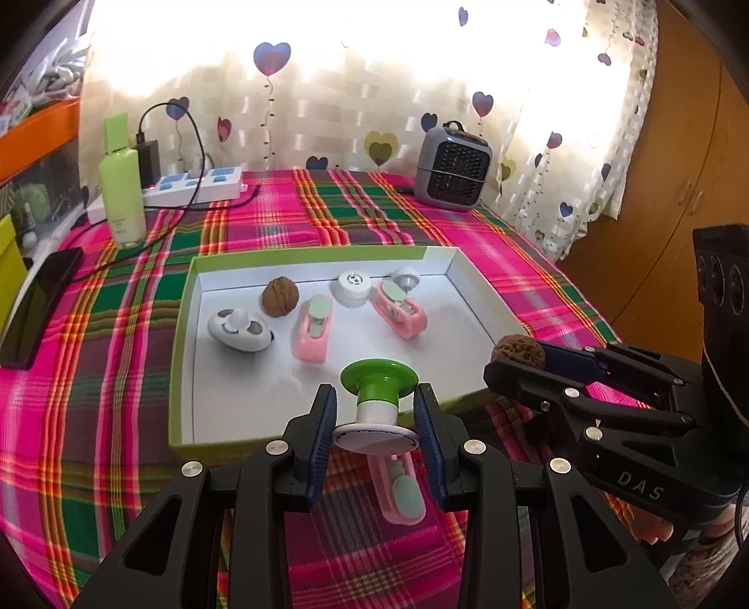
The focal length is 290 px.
Query: In a horizontally flipped, selfie-style version of this photo, is the white oval gadget on the right or left?
Result: right
Query: Suppose the photo fades out column by column, beginning on the right. Is the green-rimmed white box @ (183, 328) gone before the middle of the picture?
Result: no
